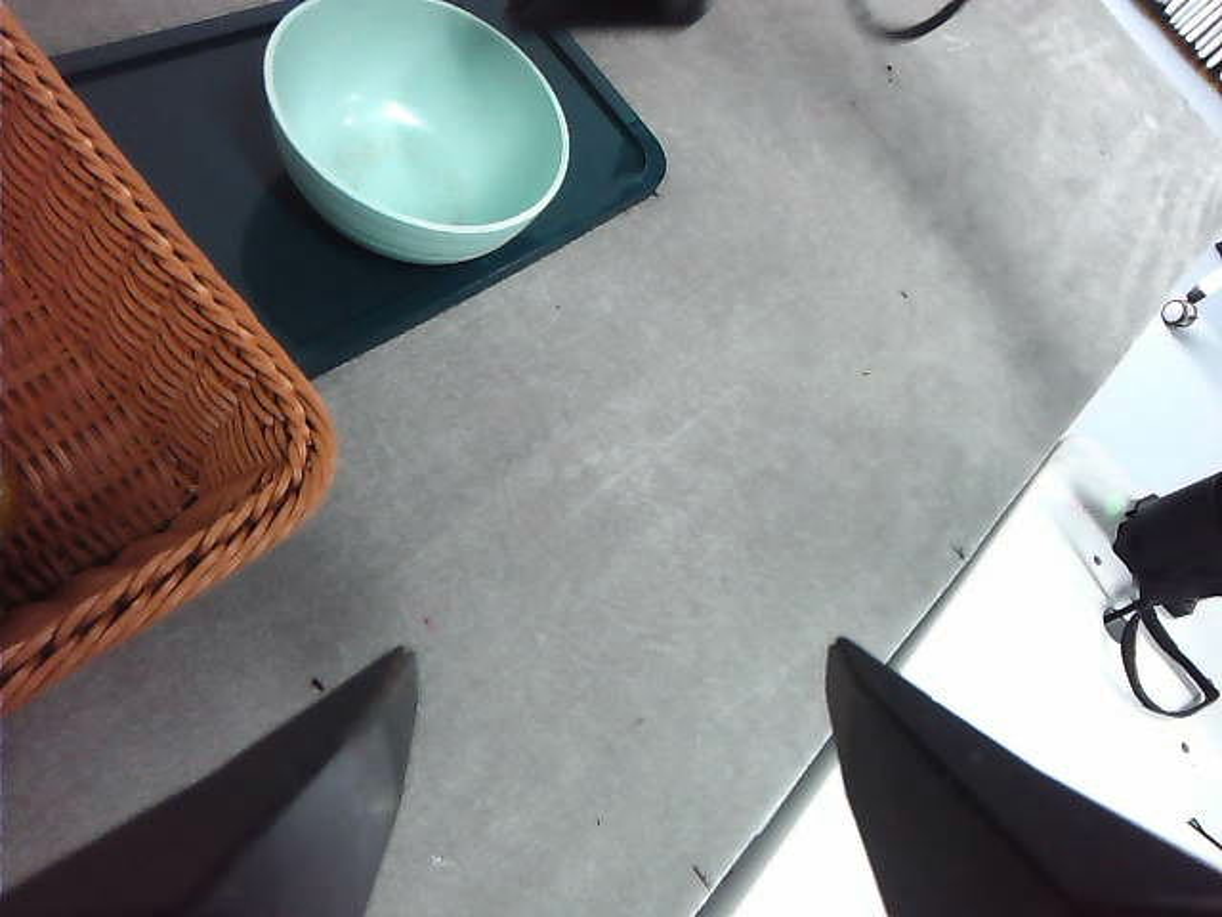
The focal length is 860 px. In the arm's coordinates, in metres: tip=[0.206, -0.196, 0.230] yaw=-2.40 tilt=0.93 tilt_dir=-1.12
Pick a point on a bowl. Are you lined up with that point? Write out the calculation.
Bowl: pixel (417, 125)
Spot straight below the gripper: (405, 838)
Gap right in the image: about -0.037 m
Gap up in the image: about 0.301 m
Image right, in the arm's axes = (cos(yaw), sin(yaw)) = (cos(-2.40), sin(-2.40)) = (-0.737, -0.675)
Image up, in the arm's axes = (-sin(yaw), cos(yaw)) = (0.675, -0.737)
Move = gap right * image right + gap up * image up = -0.037 * (-0.737, -0.675) + 0.301 * (0.675, -0.737) = (0.230, -0.197) m
Target = tip + move = (0.206, -0.196) + (0.230, -0.197) = (0.436, -0.393) m
Distance to move = sqrt(0.230^2 + (-0.197)^2) = 0.303 m
Lined up (within 0.02 m)? 0.303 >= 0.02, so no
